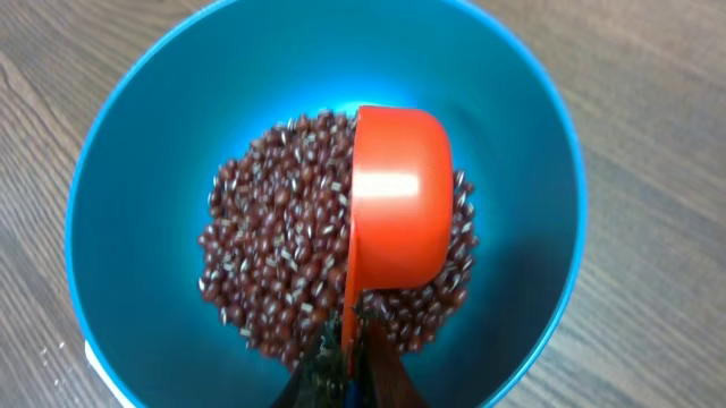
Q1. I want to know how far point column 312, row 159 is from the camera.
A) 8.8 cm
B) 17.3 cm
C) 33.9 cm
D) 66.4 cm
A1. B

Q2. What's the distance from my viewpoint to point column 146, row 261?
A) 10.1 cm
B) 14.2 cm
A2. B

Q3. How far off is point column 43, row 322 from whoever took this picture?
A) 21.7 cm
B) 33.3 cm
A3. A

Q4. which one is more distant point column 51, row 40 or point column 467, row 53
A) point column 467, row 53
B) point column 51, row 40
A4. B

Q5. How far away does point column 52, row 62 sit from the point where this was shot?
A) 27.9 cm
B) 16.4 cm
C) 9.6 cm
D) 5.7 cm
A5. A

Q6. What's the camera depth reading for point column 691, row 167?
A) 21.0 cm
B) 10.1 cm
A6. A

